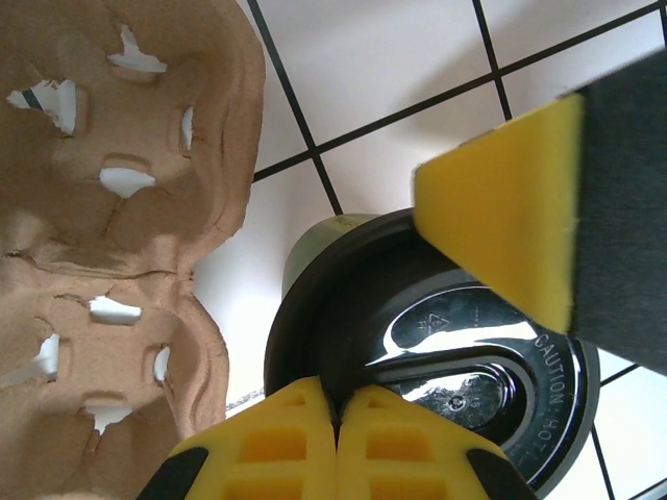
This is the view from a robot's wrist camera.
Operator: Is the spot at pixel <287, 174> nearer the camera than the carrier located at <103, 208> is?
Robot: no
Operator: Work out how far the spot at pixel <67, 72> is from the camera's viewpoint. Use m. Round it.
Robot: 0.16m
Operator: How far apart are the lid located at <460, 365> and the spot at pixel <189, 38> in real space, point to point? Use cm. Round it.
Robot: 14cm
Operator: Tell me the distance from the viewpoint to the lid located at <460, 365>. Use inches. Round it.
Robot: 4in
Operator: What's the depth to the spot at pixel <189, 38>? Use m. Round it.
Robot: 0.15m
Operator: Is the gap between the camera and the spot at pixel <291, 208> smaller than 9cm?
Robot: no
